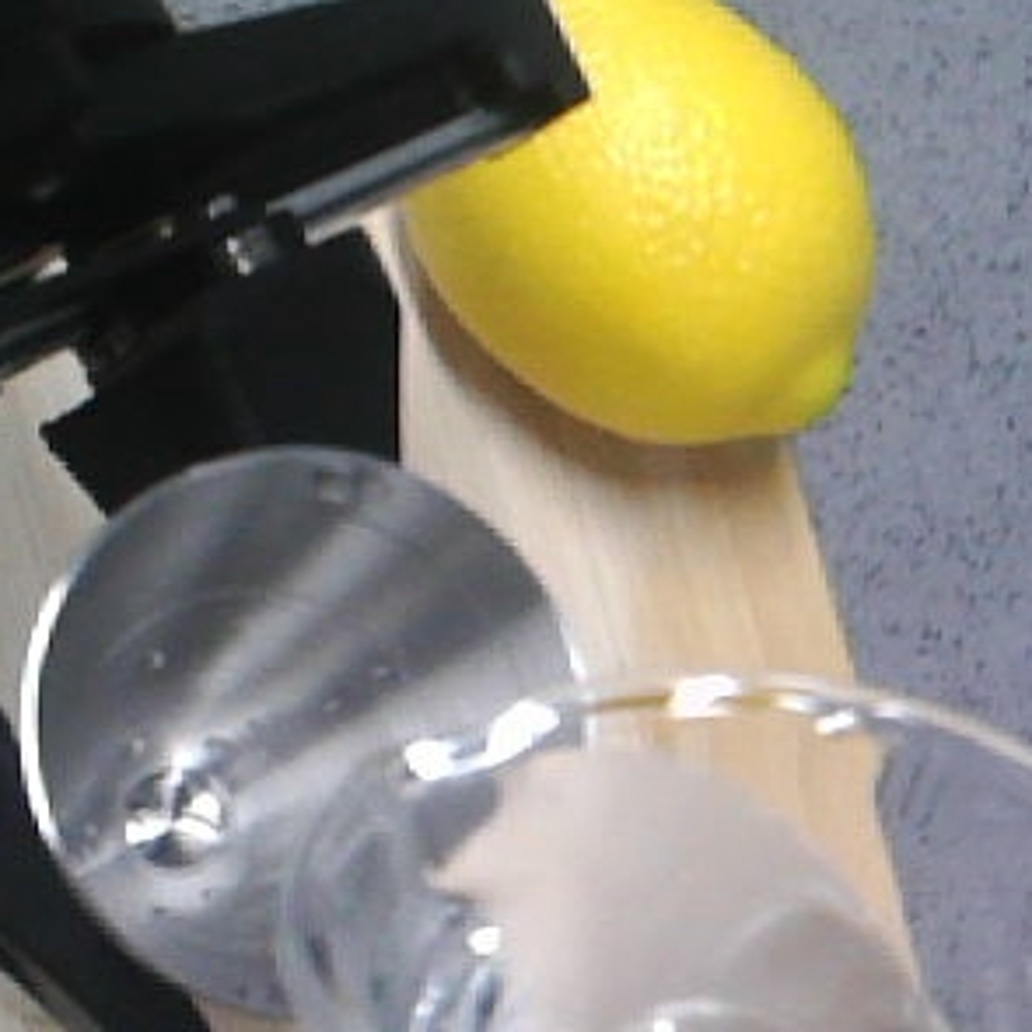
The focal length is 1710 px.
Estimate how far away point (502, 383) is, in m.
0.297
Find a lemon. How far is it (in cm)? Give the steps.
Location: (662, 257)
Edges: (563, 408), (766, 41)
Size in the image = sqrt((766 - 563)^2 + (408 - 41)^2) = 419 px
True size ≈ 6.3 cm
Distance = focal length * true size / size in the image = 1710 * 6.3 / 419 = 25.7 cm
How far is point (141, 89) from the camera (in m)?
0.150
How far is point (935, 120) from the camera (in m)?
0.386
